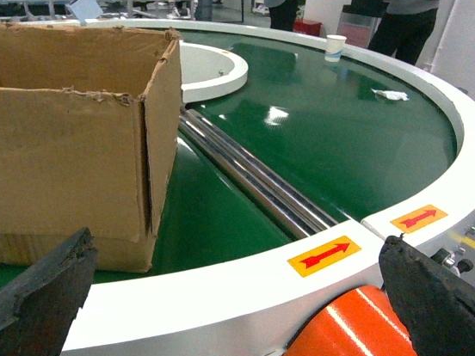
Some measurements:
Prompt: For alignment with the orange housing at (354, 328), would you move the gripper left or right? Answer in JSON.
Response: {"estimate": "right"}

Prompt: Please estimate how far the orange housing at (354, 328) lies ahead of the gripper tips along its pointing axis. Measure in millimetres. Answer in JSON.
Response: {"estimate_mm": 103}

